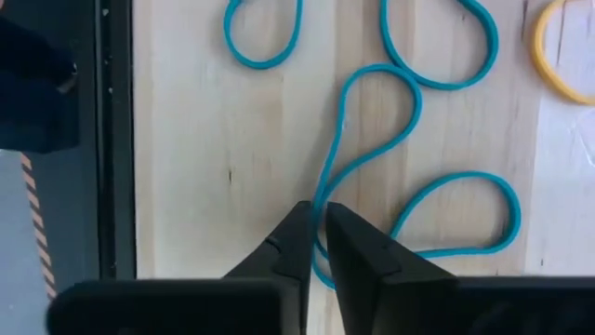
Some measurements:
What's the depth of the surface at column 441, row 98 in this frame, in meters? A rough figure will do. Leave out the unit.

0.09

How far is the surface at column 284, row 206 located from the surface at column 340, row 181, in meters? A rough figure will do. Leave out the unit.

0.02

Judging from the image, how far is the surface at column 441, row 98 from the surface at column 169, row 179, in meters? A rough figure will do. Leave out the unit.

0.09

depth of the surface at column 268, row 83
(Unit: meters) A rough figure will do. Leave out the unit.

0.10

